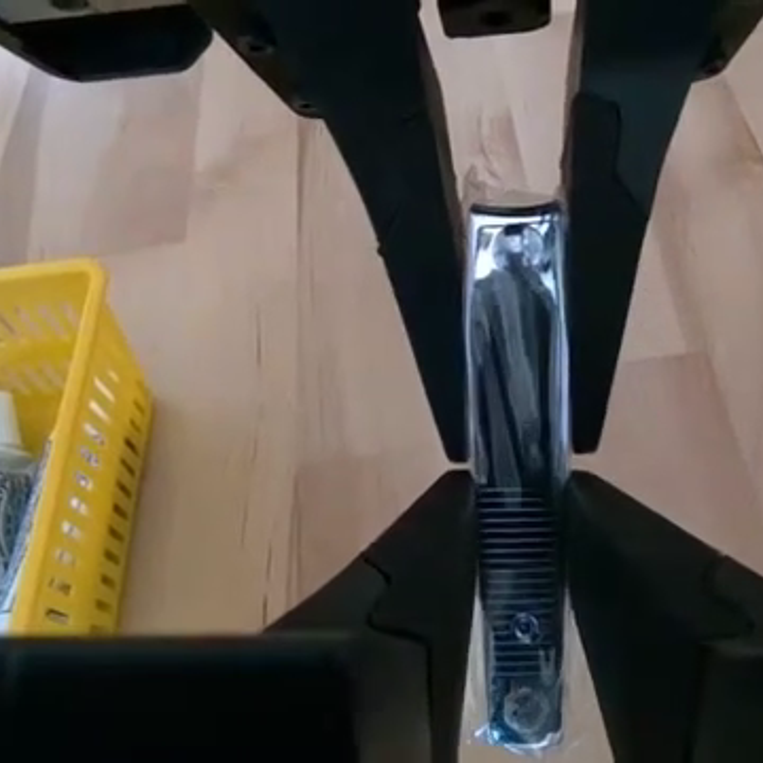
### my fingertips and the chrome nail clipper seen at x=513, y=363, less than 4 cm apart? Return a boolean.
true

